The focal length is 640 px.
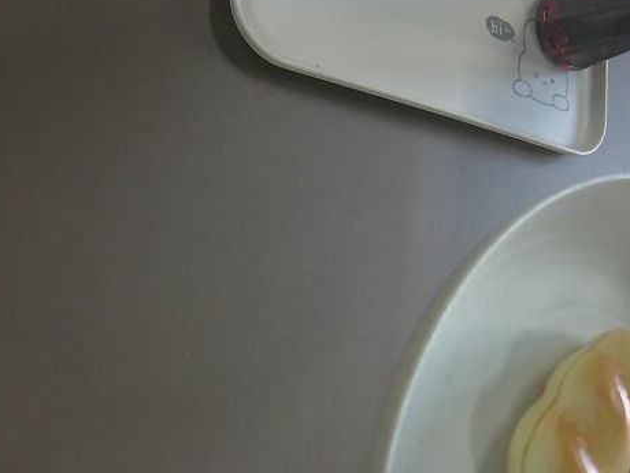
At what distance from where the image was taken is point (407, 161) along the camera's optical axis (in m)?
0.404

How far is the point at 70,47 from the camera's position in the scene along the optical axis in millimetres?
308

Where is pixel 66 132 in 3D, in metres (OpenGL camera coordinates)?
(-0.116, 0.049, -0.304)

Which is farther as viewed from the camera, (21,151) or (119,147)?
(119,147)

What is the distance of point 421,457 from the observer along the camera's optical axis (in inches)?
6.09

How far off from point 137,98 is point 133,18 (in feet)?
0.132

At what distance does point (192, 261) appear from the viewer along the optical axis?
0.327m

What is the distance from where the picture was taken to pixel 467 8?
1.440 ft

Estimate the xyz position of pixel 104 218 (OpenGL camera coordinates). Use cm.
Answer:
(-10.0, 0.8, -30.8)

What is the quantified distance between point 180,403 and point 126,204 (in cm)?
10.1

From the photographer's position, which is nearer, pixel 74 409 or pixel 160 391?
pixel 74 409

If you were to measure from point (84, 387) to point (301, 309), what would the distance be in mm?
120

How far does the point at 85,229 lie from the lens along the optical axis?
303 mm

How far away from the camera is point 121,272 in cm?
30.9

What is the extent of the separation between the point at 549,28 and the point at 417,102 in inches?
5.64

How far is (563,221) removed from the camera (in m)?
0.172

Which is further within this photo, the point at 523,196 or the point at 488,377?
the point at 523,196

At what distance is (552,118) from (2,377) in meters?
0.397

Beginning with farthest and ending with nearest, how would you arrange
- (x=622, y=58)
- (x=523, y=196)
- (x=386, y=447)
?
(x=622, y=58), (x=523, y=196), (x=386, y=447)

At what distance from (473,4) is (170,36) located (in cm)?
22.1

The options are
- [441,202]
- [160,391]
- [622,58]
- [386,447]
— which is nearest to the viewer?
[386,447]

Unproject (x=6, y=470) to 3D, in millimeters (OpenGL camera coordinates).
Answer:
(-133, -101, -276)

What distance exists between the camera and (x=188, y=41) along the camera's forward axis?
33.8 cm
